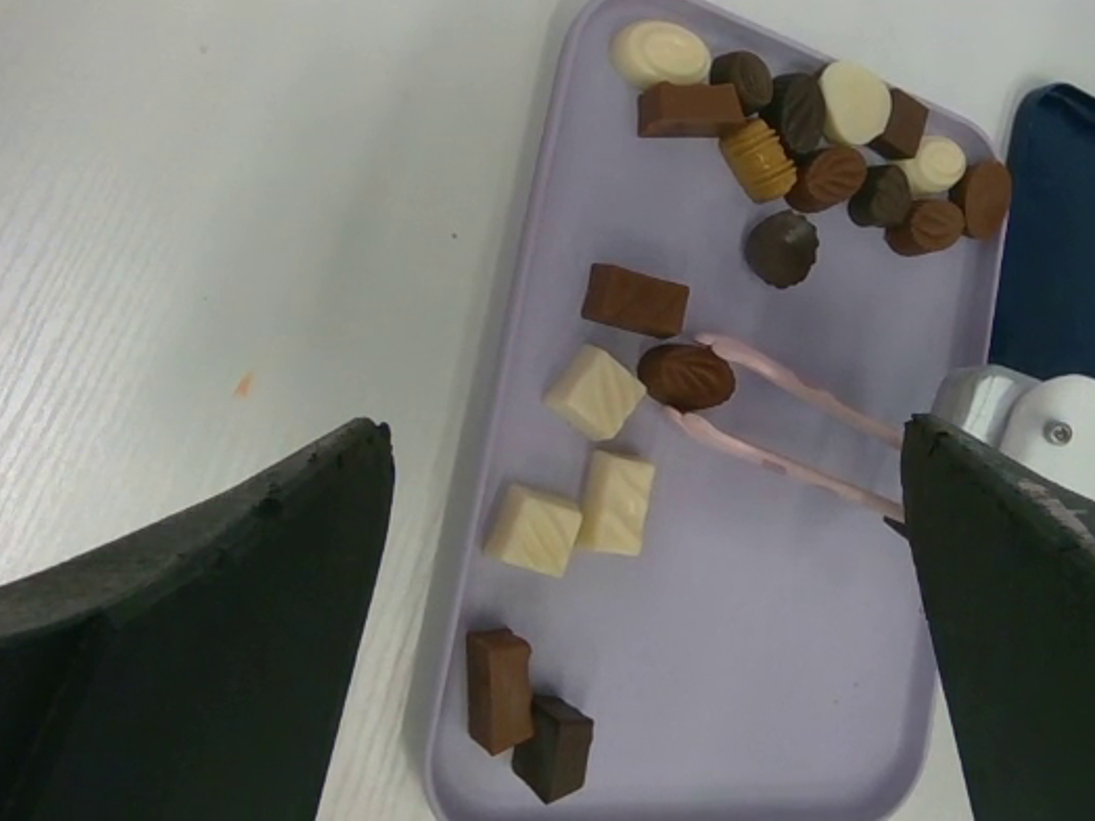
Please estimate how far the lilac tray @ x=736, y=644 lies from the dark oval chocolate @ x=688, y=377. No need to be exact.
about 5 in
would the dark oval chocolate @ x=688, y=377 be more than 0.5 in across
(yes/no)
yes
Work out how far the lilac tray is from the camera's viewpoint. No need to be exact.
about 14 in
